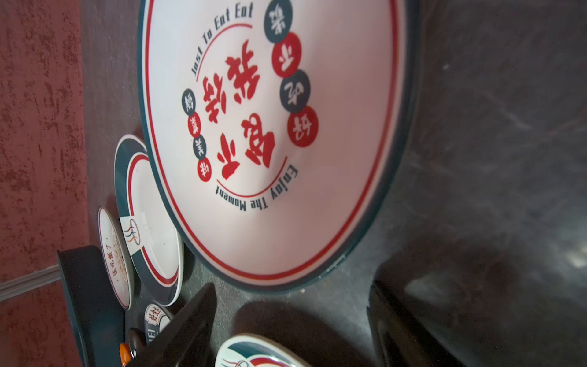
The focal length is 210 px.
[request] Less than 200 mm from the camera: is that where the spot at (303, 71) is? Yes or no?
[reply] Yes.
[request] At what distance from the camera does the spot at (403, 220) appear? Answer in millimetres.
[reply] 84 mm or so.
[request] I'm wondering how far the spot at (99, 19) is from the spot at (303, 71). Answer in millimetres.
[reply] Straight line: 357 mm.
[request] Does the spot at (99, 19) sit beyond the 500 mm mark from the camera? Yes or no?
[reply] No.
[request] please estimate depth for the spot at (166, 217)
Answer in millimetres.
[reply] Looks like 225 mm.
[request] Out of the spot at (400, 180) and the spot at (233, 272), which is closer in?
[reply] The spot at (400, 180) sits closer.
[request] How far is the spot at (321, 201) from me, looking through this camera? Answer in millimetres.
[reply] Close to 97 mm.
